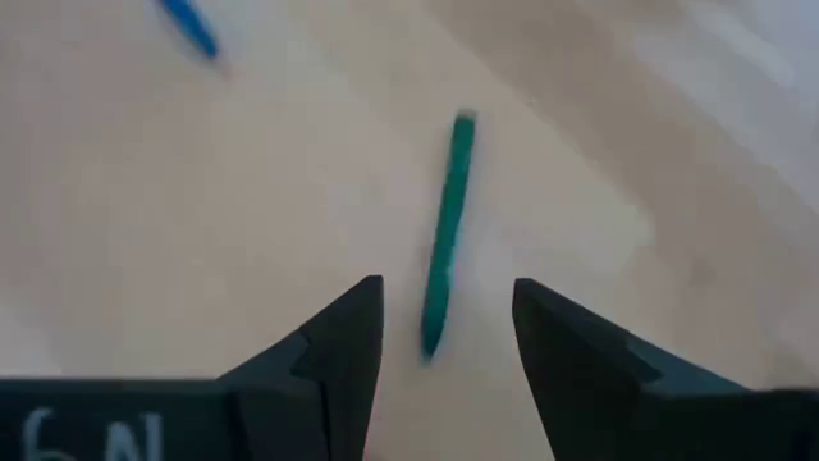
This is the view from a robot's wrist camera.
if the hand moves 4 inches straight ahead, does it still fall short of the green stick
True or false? false
